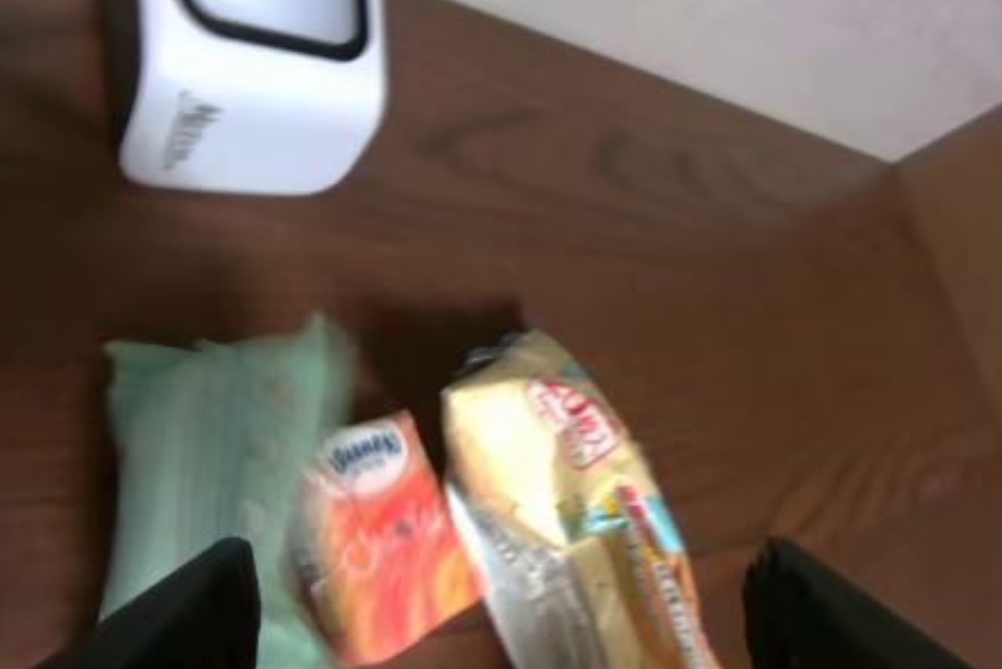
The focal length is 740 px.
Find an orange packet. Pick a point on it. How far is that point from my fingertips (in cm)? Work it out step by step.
Where the fingertips would meet: pixel (488, 581), depth: about 9.5 cm
Orange packet: pixel (393, 581), depth: about 24.1 cm
Ahead = object depth - fingertip depth = 24.1 - 9.5 = 14.6 cm
Right of the fingertips: about -3.3 cm
Down from the fingertips: about 5.2 cm
Straight-line distance = sqrt(ahead^2 + right^2 + down^2) = sqrt(14.6^2 + (-3.3)^2 + 5.2^2) = 15.8 cm
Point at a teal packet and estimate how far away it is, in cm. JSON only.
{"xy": [227, 411], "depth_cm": 21.7}
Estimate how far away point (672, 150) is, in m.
0.530
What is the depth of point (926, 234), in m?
0.830
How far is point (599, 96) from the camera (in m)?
0.495
